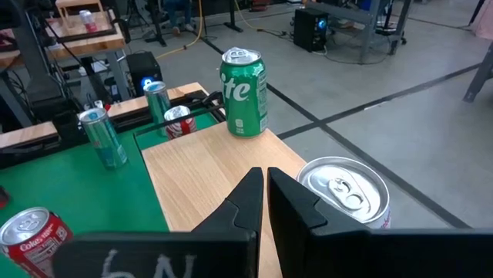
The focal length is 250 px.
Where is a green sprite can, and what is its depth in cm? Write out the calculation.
Position in the image: (243, 74)
Edge pixels: (242, 49), (245, 136)
Apparent size = sqrt((245 - 242)^2 + (136 - 49)^2) = 87 px
Real size: about 12.6 cm
Depth = focal length * real size / apparent size = 250 * 12.6 / 87 = 36.2 cm
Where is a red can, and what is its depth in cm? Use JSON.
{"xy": [35, 232], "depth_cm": 31.1}
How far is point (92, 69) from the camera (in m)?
2.768
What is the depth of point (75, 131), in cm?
63.9
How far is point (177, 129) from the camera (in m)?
0.503
